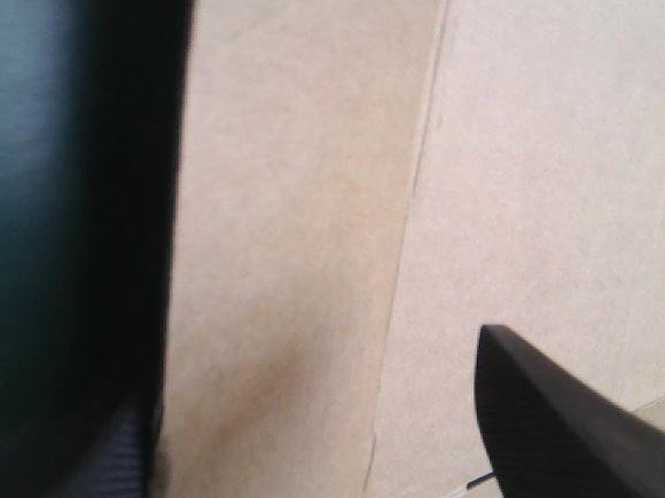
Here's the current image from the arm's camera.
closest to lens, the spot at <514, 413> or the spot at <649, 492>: The spot at <649, 492>.
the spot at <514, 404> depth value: 9.9 centimetres.
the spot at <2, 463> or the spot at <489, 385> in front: The spot at <2, 463>.
